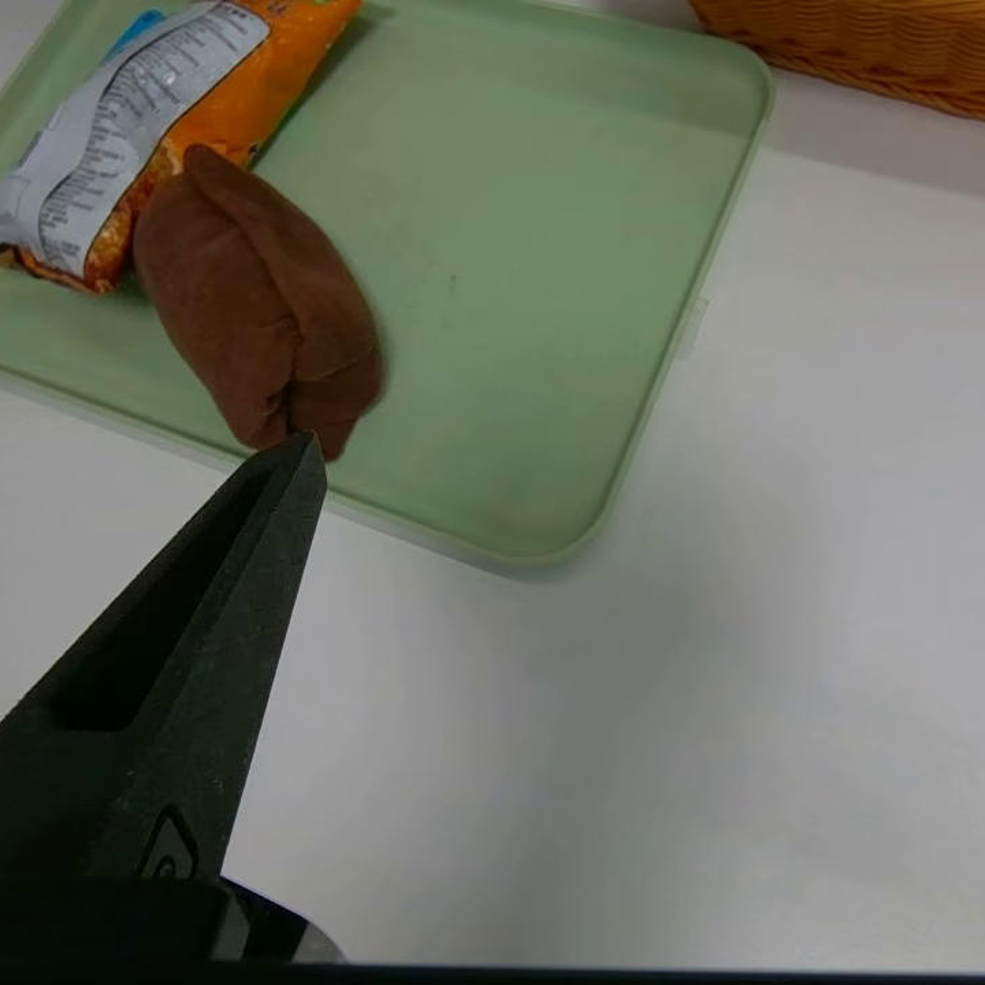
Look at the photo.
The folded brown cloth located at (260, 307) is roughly 0.074 m across.
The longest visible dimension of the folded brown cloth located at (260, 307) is 0.126 m.
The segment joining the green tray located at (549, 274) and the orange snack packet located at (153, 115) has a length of 0.183 m.
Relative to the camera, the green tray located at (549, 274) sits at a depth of 0.389 m.
